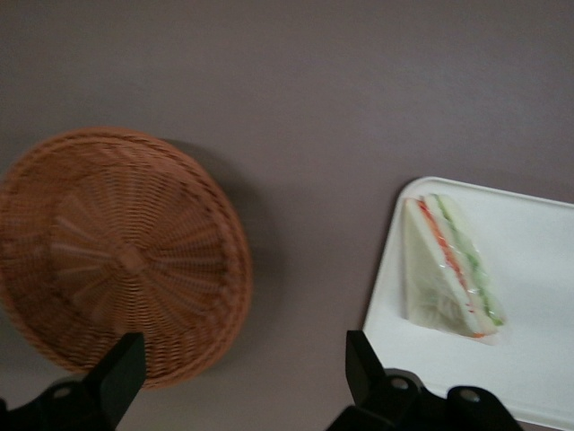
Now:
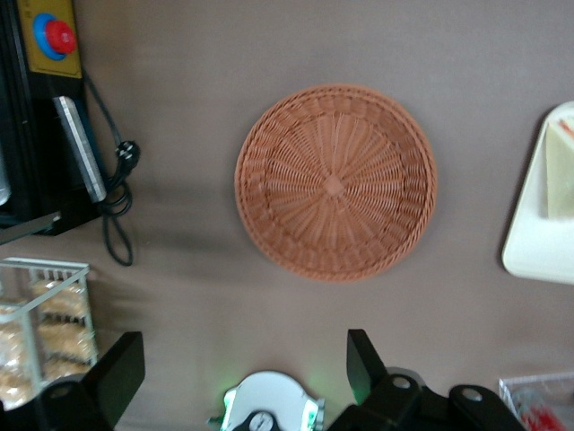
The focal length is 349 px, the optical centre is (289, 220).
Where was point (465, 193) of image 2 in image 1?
[306, 279]
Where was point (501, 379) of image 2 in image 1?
out of view
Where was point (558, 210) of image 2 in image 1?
[418, 313]
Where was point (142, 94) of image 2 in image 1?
out of view
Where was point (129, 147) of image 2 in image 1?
out of view
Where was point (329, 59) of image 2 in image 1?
[125, 93]
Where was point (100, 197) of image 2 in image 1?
out of view
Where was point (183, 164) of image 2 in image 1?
out of view
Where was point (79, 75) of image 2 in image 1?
out of view
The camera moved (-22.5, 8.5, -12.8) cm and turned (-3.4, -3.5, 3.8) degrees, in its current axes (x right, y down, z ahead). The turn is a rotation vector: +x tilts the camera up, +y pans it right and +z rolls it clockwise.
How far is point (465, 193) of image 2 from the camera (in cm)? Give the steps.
In image 1: (306, 279)
Lens distortion: small
Corrected for the turn = (306, 279) rotated by (3.4, 3.5, -3.8) degrees = (330, 256)
Shift in x = 330 - 465 = -135 px
Pixels from centre = 330 - 289 = 41 px
Depth = (focal length * move right - pixels from centre * move ahead) / shift = (349 * (-22.5) - 41 * (-12.8)) / (-135) = (-7852.5 - (-524.8)) / (-135) = -7327.7 / (-135) = 54.3 cm
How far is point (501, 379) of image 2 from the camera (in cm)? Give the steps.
In image 1: out of view, so can't triangulate
Depth ≈ 62.5 cm
